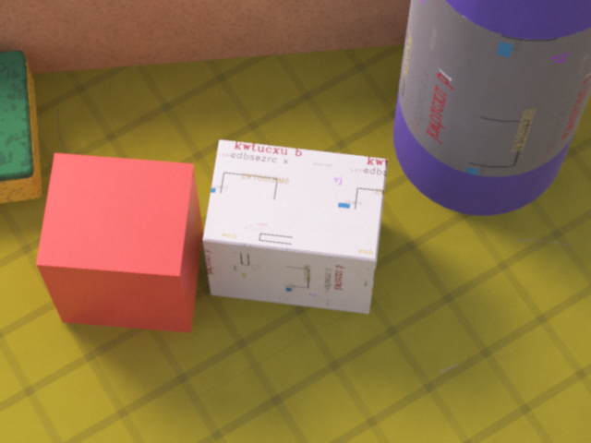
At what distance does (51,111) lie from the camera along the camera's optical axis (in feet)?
2.115

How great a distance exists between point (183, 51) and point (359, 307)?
143 millimetres

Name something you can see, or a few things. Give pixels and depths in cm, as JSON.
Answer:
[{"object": "block", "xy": [122, 242], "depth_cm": 54.8}]

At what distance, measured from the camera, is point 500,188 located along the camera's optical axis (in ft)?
1.966

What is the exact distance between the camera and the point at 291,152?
1.864 ft

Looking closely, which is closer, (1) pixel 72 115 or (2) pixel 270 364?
(2) pixel 270 364

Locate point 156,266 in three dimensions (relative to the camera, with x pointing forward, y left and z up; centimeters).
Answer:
(54.4, 5.2, -1.7)

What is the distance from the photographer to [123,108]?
64.5 cm

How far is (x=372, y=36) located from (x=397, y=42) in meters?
0.014

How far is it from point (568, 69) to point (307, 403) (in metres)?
0.177

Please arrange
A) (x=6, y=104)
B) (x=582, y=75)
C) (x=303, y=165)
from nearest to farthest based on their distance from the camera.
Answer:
1. (x=582, y=75)
2. (x=303, y=165)
3. (x=6, y=104)

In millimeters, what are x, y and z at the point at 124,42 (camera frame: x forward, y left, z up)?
(634, 75, 78)

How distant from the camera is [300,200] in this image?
560 mm

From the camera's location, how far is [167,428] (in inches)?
23.15

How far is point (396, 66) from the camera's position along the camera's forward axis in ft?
2.144

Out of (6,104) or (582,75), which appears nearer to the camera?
(582,75)

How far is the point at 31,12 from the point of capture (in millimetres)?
605

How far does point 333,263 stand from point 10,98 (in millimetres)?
162
